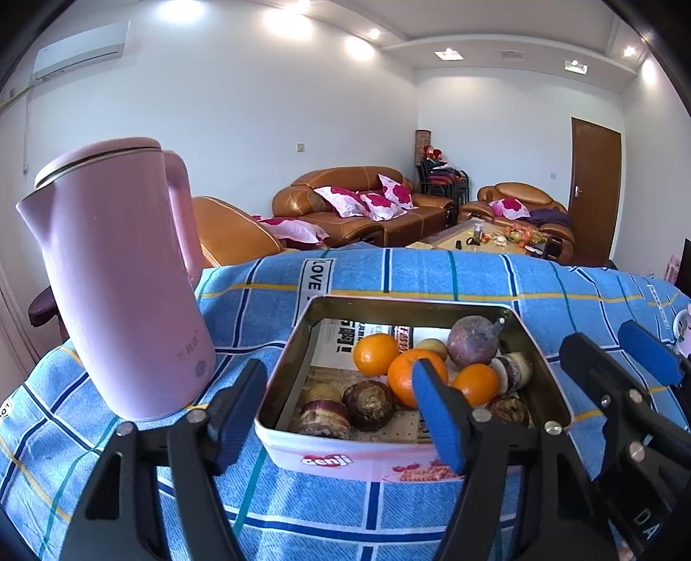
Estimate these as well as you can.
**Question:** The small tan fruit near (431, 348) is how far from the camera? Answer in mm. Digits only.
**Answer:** 209

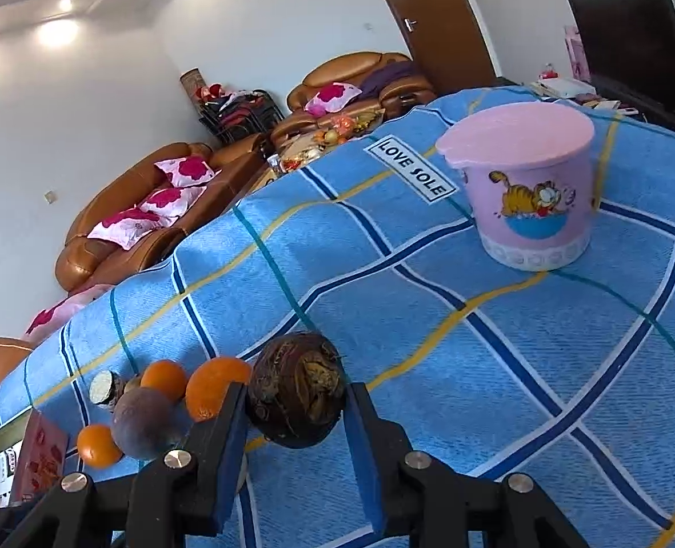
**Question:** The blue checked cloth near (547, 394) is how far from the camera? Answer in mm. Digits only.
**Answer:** 139

